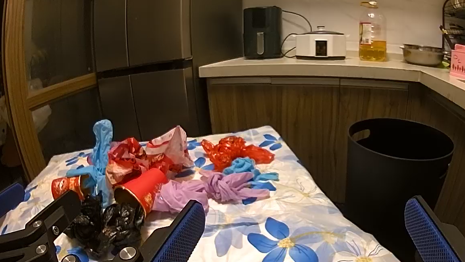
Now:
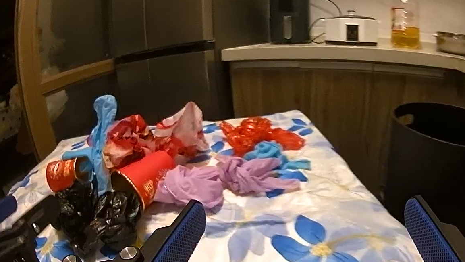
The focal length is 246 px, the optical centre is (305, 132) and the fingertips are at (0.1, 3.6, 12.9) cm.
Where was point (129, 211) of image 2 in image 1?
[136, 218]
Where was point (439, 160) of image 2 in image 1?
[387, 172]
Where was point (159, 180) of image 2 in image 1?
[156, 193]
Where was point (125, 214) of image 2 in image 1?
[134, 222]
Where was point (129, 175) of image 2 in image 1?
[132, 190]
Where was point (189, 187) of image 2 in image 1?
[182, 197]
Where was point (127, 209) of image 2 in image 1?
[135, 217]
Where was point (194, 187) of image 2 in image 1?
[185, 198]
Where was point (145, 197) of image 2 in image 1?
[146, 207]
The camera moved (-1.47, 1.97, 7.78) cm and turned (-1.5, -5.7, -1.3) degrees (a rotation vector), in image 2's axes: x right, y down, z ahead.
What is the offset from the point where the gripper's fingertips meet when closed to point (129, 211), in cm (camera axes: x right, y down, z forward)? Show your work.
Match in image 1: (136, 218)
Lens distortion: too large to triangulate
Depth ≈ 20.4 cm
Right of the camera ≈ -18.9 cm
Down from the camera ≈ 8.4 cm
Offset = (right, down, depth) - fingertips = (-18.9, 8.4, 20.4) - (0.1, 3.6, 12.9) = (-19.0, 4.8, 7.5) cm
Is that point where the fingertips would close? no
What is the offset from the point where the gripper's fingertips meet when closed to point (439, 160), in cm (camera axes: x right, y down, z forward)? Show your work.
Match in image 1: (387, 172)
Lens distortion: too large to triangulate
Depth ≈ 29.9 cm
Right of the camera ≈ 18.2 cm
Down from the camera ≈ 3.8 cm
Offset = (right, down, depth) - fingertips = (18.2, 3.8, 29.9) - (0.1, 3.6, 12.9) = (18.1, 0.2, 17.0) cm
Is that point where the fingertips would close? no
